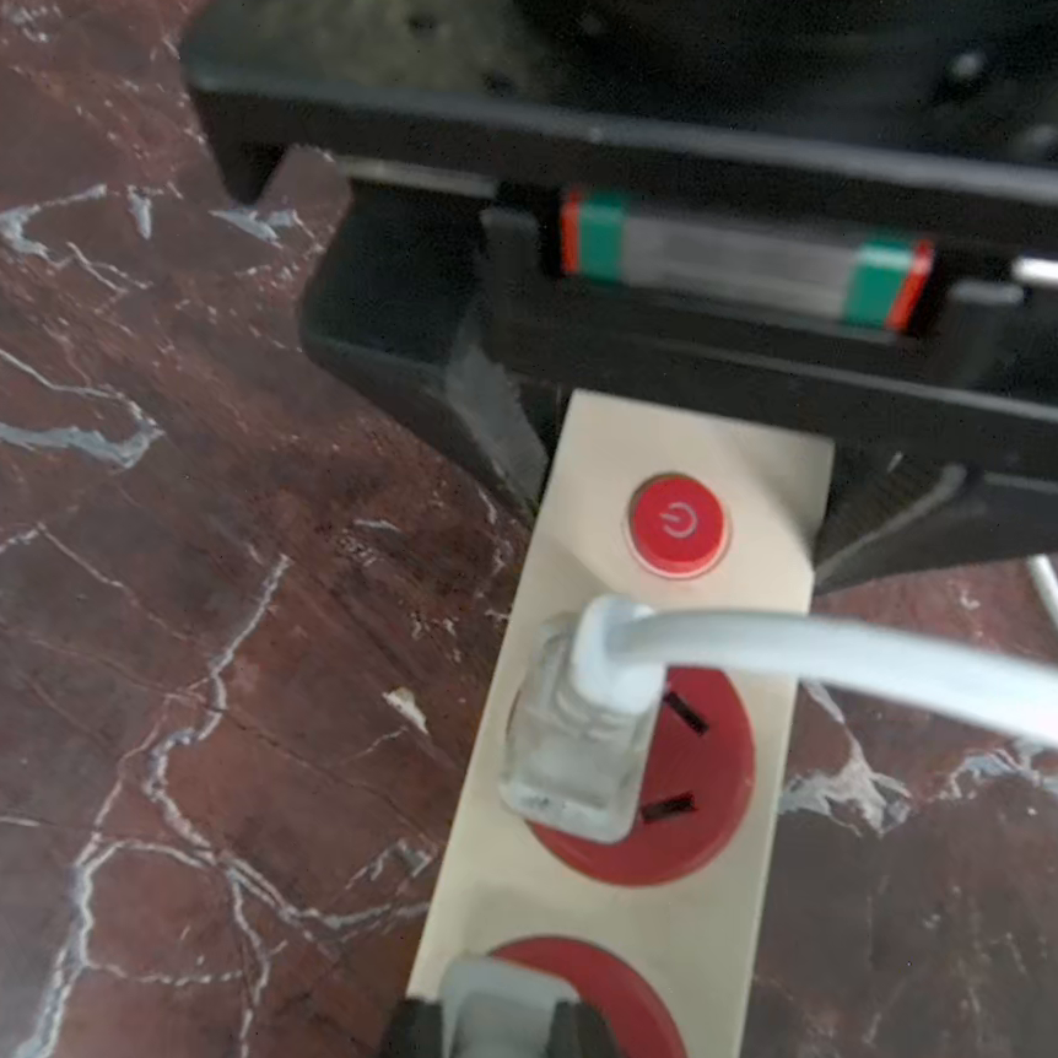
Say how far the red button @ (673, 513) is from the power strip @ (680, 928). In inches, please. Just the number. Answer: 2.3
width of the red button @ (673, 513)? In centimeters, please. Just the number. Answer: 1.6
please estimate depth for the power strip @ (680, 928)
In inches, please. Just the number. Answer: 4.6
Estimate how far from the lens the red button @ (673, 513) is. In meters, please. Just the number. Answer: 0.136
